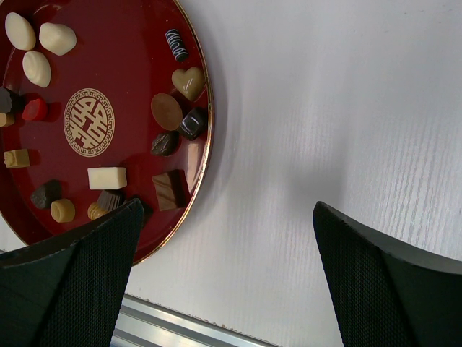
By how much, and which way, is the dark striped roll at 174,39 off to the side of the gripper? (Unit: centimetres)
4.7 centimetres left, more or less.
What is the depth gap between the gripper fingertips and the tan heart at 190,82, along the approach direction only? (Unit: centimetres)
It's 12.6 centimetres.
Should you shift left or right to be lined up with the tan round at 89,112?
For the tan round at 89,112, it's left.
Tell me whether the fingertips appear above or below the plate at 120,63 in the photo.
In the photo, the fingertips are below the plate at 120,63.
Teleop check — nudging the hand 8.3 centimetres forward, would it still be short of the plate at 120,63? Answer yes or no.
yes
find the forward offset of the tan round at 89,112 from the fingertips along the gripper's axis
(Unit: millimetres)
150 millimetres forward.
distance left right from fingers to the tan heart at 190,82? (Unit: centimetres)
Close to 3.3 centimetres left.
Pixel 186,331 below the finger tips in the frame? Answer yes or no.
Yes.
